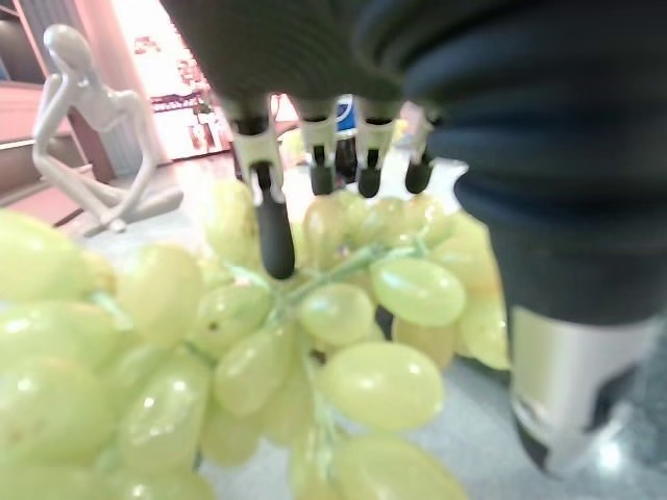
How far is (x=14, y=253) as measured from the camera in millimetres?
75

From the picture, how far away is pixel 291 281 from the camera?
10.9 cm

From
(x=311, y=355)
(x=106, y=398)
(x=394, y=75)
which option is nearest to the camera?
(x=394, y=75)

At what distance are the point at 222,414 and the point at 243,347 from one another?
0.071ft

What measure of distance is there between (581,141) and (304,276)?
8.3 cm

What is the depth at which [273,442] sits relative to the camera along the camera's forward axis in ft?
0.339

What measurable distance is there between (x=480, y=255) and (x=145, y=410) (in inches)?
4.07

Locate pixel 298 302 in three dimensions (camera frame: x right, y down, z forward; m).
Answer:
(-0.013, 0.011, 0.103)

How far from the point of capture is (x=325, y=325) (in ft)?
0.320

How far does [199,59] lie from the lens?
2.71 inches

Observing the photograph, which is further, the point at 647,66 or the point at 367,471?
the point at 367,471

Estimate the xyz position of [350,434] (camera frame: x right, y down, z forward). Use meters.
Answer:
(0.003, 0.049, 0.095)

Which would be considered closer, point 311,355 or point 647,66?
point 647,66

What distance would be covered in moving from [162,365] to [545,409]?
92 millimetres

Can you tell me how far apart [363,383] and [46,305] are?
0.080 meters

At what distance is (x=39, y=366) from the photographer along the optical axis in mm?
72

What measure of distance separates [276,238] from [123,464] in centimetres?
6.9

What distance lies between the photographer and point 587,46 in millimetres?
37

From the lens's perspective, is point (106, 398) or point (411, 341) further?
point (411, 341)

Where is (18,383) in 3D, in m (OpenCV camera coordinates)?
(-0.068, 0.025, 0.068)

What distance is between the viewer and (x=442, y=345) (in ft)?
0.357

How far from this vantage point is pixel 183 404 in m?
0.085

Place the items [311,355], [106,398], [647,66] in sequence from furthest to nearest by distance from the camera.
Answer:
1. [311,355]
2. [106,398]
3. [647,66]
